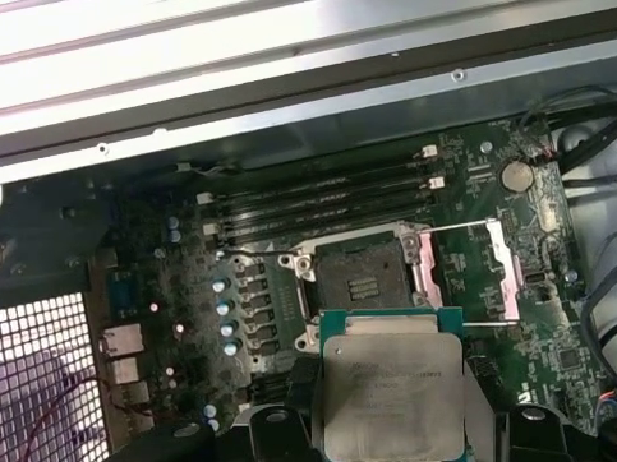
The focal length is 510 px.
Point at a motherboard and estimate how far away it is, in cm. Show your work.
Pixel: (221, 268)
Edge pixels: (106, 308), (578, 273)
Size in the image = √((578 - 106)² + (308 - 273)²) = 473 px
Actual size ≈ 30.6 cm
Distance from the camera = focal length · actual size / size in the image = 510 · 30.6 / 473 = 33.0 cm
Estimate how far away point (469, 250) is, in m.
0.333
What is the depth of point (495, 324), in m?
0.299
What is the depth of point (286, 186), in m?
0.338
